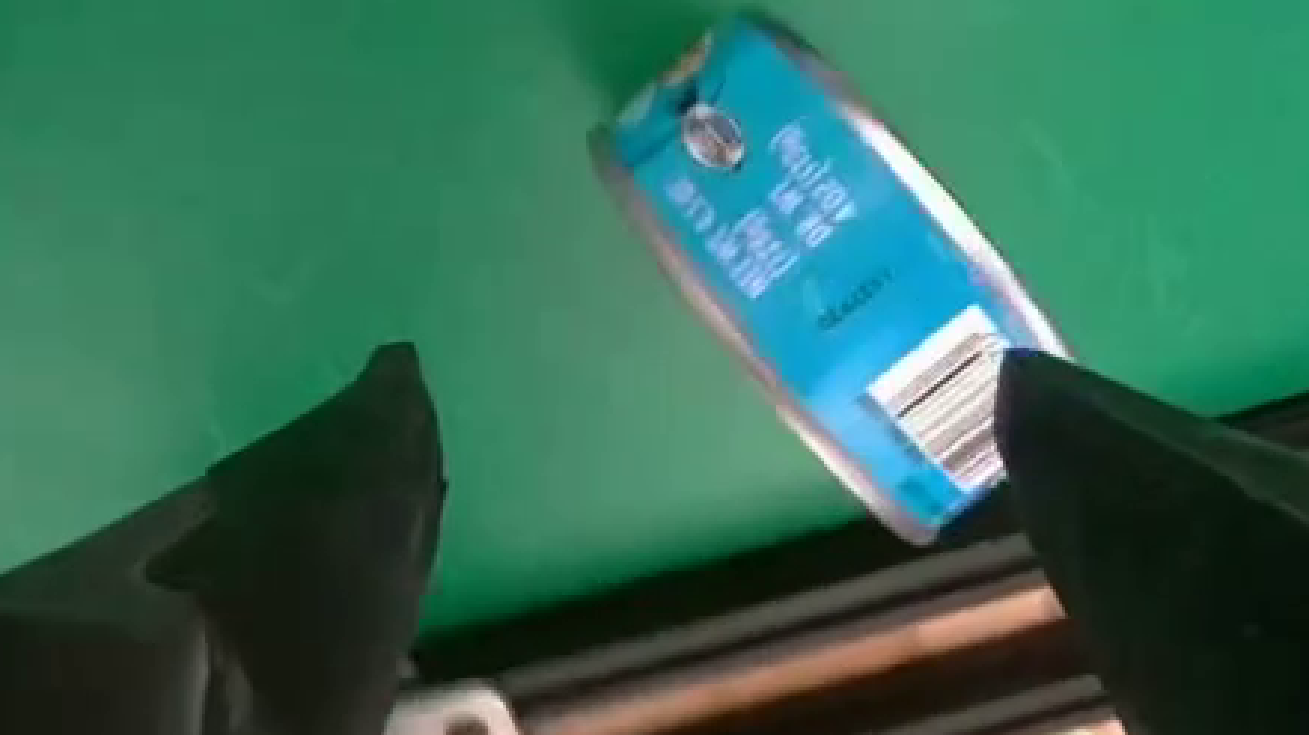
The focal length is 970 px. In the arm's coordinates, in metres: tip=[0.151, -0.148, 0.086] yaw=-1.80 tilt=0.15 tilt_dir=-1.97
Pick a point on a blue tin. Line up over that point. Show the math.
Blue tin: at (825, 275)
Where the gripper would land: (705, 318)
Error right in the picture ≈ 0.015 m
Error up in the picture ≈ 0.008 m
Picture right, in the arm's axes = (cos(yaw), sin(yaw)) = (cos(-1.80), sin(-1.80)) = (-0.227, -0.974)
Picture up, in the arm's axes = (-sin(yaw), cos(yaw)) = (0.974, -0.227)
Move = error right × picture right + error up × picture up = 0.015 × (-0.227, -0.974) + 0.008 × (0.974, -0.227) = (0.004, -0.016) m
Goal = tip + move = (0.151, -0.148) + (0.004, -0.016) = (0.155, -0.164) m
Length of the move = √(0.004² + (-0.016)²) = 0.016 m
Already lined up (within 0.02 m)? 0.016 < 0.02, so yes
